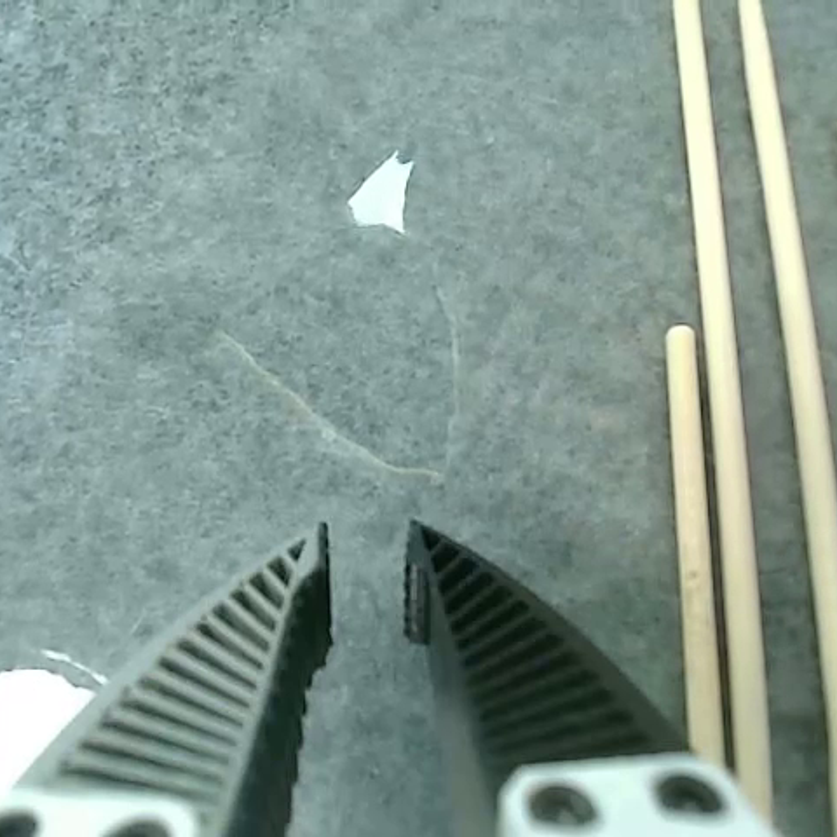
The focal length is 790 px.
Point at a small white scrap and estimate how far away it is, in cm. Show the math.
Position in the image: (379, 199)
Edge pixels: (360, 186), (405, 193)
Size in pixels = √((405 - 360)² + (193 - 186)²) = 46 px
True size ≈ 1.0 cm
Depth = focal length × true size / size in pixels = 790 × 1.0 / 46 = 17.2 cm
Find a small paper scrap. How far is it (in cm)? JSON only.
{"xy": [30, 705], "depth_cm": 15.0}
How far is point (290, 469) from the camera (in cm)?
16.2
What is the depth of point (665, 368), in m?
0.17
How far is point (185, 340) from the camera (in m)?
0.17
